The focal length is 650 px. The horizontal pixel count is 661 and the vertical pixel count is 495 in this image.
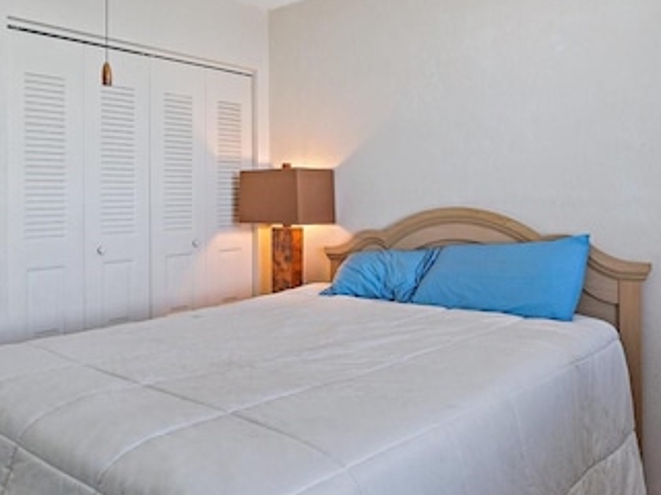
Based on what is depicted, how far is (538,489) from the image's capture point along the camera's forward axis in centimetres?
169

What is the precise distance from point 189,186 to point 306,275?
834 millimetres

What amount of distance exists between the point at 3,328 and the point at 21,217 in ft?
1.61

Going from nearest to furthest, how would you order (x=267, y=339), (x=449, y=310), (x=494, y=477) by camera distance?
(x=494, y=477) < (x=267, y=339) < (x=449, y=310)

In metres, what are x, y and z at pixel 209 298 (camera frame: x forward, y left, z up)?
(3.69, 0.69, -0.28)

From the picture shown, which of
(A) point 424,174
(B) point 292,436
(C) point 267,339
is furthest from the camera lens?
(A) point 424,174

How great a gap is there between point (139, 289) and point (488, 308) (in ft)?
5.85

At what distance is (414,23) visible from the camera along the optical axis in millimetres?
3198

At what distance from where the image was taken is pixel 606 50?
2.63m

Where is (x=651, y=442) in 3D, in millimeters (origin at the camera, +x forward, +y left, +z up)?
(2596, -1224, -738)

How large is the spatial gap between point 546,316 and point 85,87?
2309mm

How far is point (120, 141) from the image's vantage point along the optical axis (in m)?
3.20

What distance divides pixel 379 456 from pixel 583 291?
172 cm

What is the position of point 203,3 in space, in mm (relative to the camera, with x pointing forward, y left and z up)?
(3509, 710, 1368)

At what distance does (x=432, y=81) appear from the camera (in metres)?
3.15

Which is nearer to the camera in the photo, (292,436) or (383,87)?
(292,436)

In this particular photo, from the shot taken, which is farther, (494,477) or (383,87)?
(383,87)

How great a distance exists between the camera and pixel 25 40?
2.83m

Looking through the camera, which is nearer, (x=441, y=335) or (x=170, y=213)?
(x=441, y=335)

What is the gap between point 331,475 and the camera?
3.80 ft

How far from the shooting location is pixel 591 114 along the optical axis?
2682 mm

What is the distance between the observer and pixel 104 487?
1.19 metres

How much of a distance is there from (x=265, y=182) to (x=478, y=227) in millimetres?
1155
